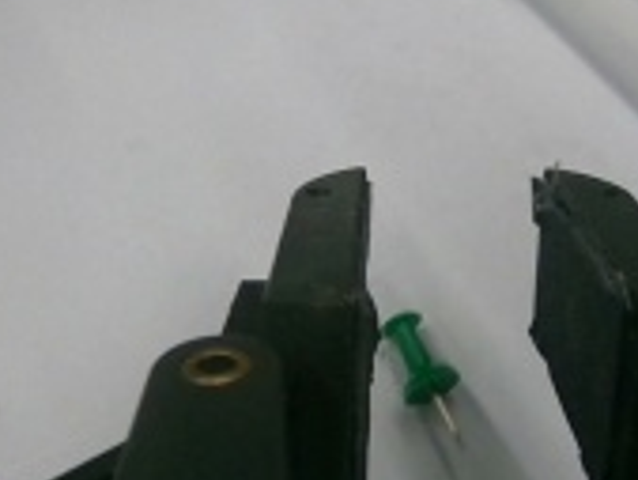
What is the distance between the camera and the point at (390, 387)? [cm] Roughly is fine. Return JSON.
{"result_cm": 13}
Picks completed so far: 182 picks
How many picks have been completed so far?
So far, 182 picks have been completed.
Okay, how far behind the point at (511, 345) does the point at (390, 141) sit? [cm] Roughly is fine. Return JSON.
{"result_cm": 2}
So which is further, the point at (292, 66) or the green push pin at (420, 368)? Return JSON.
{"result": "point at (292, 66)"}
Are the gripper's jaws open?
Yes, they are open.
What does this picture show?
A green push pin lies on a plain white surface near the dark jaws of a gripper.
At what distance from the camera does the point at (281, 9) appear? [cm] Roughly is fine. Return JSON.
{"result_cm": 17}
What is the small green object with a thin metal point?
It is a push pin.
